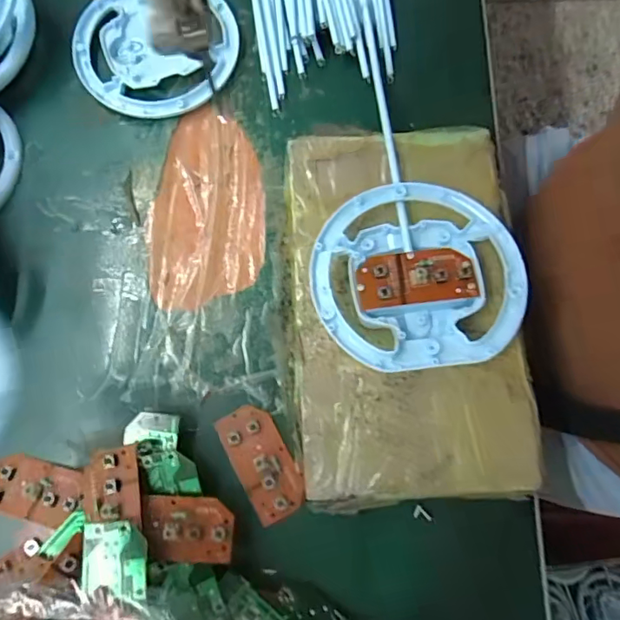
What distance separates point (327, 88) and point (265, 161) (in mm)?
68

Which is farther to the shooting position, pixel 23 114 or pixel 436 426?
pixel 23 114

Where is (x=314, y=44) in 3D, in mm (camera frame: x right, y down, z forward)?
(3, -171, 333)

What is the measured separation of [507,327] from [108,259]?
22.8 cm

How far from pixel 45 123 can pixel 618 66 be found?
130.5 centimetres

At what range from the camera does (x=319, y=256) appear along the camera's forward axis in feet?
0.87

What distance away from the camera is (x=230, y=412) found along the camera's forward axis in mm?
286

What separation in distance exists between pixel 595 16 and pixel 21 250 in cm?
143.7

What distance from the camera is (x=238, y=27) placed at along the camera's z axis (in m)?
0.35

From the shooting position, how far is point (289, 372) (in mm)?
278

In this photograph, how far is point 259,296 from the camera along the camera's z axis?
0.30m

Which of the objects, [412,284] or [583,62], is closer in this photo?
[412,284]

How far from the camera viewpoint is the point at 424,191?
27.5 cm

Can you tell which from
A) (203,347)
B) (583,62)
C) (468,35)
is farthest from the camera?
(583,62)

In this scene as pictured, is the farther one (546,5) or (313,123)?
(546,5)

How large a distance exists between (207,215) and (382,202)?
0.11 metres

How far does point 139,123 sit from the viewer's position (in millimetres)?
334

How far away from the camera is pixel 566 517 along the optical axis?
48.8 cm

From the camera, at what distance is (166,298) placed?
0.995ft

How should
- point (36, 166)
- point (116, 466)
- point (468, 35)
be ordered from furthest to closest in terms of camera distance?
point (468, 35)
point (36, 166)
point (116, 466)

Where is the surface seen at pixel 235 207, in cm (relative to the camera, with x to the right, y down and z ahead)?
(-4.6, -6.4, 32.0)

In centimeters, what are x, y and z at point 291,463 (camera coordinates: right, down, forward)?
(-1.0, 8.2, 27.5)

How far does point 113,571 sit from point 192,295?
0.15 meters
